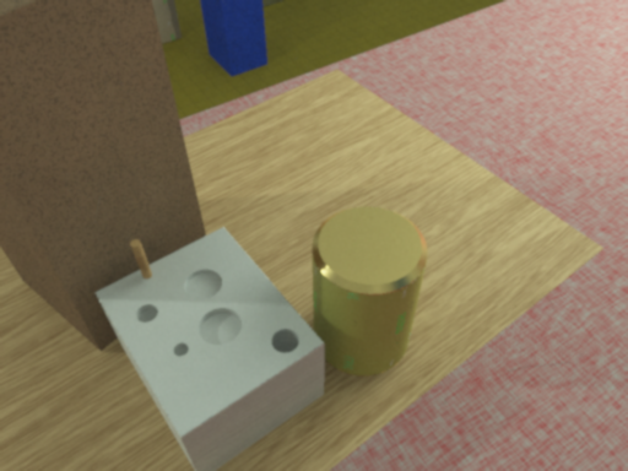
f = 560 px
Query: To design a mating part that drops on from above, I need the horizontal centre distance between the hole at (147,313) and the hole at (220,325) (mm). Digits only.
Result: 51
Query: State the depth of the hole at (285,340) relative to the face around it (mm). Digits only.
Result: 18
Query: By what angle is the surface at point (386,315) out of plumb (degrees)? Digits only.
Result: 0
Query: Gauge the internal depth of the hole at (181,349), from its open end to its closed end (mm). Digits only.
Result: 5
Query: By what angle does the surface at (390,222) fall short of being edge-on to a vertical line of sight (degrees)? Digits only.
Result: 90
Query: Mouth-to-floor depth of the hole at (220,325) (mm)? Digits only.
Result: 6
